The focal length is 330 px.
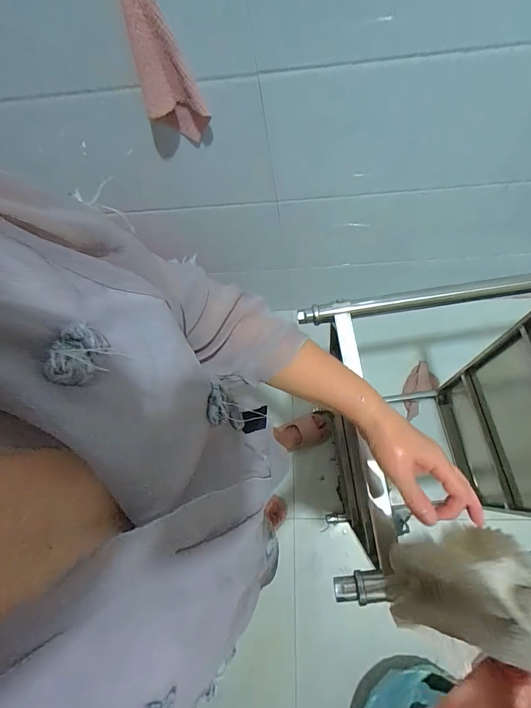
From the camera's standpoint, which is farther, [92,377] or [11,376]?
[92,377]

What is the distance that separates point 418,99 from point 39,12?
0.744 meters

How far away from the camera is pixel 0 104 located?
0.722 m

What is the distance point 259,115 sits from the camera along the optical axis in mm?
637

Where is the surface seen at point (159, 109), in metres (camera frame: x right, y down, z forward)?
(-0.200, -0.474, 0.632)

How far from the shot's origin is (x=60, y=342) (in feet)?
0.543

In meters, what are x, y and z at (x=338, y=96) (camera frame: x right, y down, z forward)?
(0.159, -0.544, 0.662)

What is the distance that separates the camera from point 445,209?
4.121 feet

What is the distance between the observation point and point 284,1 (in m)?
0.366

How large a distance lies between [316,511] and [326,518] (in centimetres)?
4.0

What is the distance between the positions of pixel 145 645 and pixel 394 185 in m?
1.235

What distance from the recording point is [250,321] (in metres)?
0.322

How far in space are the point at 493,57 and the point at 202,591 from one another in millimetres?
989

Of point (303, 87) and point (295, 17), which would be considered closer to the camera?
point (295, 17)

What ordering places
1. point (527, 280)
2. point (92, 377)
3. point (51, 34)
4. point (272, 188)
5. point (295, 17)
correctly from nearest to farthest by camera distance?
1. point (92, 377)
2. point (295, 17)
3. point (527, 280)
4. point (51, 34)
5. point (272, 188)

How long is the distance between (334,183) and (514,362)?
0.823m

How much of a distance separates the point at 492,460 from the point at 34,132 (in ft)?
5.179

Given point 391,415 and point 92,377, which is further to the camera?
point 391,415

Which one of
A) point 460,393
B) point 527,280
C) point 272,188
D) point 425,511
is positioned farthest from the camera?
point 460,393

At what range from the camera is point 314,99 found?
665 mm

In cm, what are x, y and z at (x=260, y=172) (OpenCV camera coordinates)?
(-0.5, -44.0, 78.0)

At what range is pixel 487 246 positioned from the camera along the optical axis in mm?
1355

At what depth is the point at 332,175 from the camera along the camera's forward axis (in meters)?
0.997
